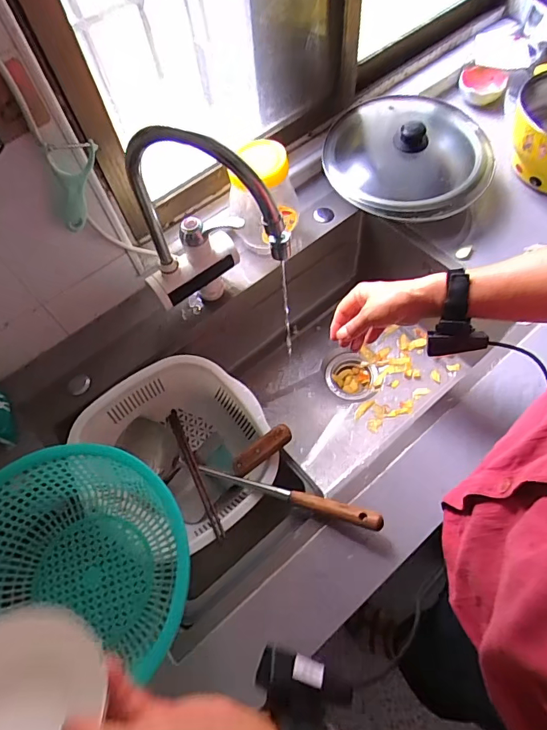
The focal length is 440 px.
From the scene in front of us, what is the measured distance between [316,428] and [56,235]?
0.531 m

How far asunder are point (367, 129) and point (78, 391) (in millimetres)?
691

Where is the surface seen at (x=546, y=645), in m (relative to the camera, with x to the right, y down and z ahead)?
(0.155, 0.159, 0.249)

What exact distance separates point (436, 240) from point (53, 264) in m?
0.631

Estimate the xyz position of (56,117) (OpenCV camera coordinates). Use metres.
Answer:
(-0.250, -0.286, 0.518)

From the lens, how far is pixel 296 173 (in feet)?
2.794

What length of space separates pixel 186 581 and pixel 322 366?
1.620 feet

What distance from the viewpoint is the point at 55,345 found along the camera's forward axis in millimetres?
737

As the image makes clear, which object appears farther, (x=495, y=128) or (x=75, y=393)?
(x=495, y=128)

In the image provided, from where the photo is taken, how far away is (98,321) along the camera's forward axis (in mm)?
755

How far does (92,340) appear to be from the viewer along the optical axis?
75.0cm

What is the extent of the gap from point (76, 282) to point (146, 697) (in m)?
0.554

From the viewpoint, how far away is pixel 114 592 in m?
0.541

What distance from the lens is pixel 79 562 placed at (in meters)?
0.558

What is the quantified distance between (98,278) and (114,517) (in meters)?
0.367

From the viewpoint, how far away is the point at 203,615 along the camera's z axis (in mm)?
557

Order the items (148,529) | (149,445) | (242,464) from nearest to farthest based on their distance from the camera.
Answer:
(148,529)
(242,464)
(149,445)

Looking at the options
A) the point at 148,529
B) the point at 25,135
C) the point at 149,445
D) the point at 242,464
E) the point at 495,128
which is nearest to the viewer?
the point at 25,135

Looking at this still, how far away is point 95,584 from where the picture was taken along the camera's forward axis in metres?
0.546

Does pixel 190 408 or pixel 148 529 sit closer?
pixel 148 529

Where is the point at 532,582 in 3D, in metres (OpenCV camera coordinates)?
(0.158, 0.132, 0.267)

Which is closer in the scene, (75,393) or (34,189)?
(34,189)

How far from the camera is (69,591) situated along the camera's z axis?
543 millimetres
